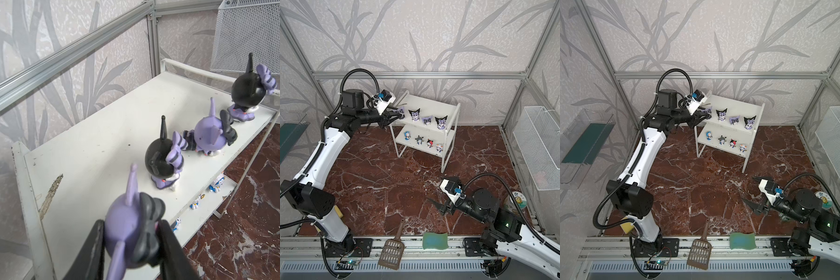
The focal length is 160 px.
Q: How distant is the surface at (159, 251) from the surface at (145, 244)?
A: 0.4 in
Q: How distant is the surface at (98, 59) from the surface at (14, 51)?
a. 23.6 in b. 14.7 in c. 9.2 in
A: c
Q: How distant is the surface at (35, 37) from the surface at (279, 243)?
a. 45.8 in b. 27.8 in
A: b
